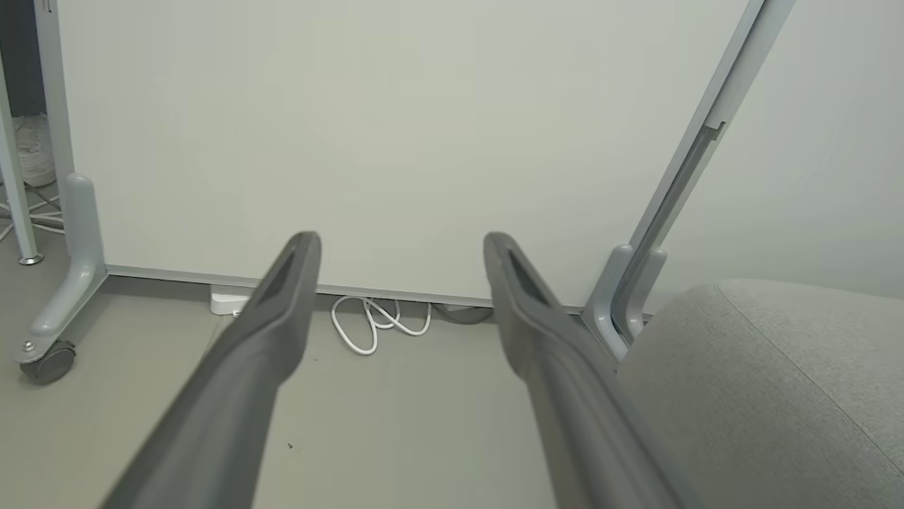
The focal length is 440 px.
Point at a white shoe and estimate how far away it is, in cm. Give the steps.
Location: (33, 134)
Edge pixels: (29, 116), (40, 187)
Size in pixels = sqrt((40 - 29)^2 + (187 - 116)^2) = 72 px
Real size ≈ 16.9 cm
Distance from the camera = focal length * real size / size in pixels = 440 * 16.9 / 72 = 103.3 cm
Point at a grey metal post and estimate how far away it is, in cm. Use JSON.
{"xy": [612, 311], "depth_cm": 95.4}
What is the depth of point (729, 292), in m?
0.582
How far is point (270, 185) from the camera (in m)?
0.718
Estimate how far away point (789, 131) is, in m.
0.777
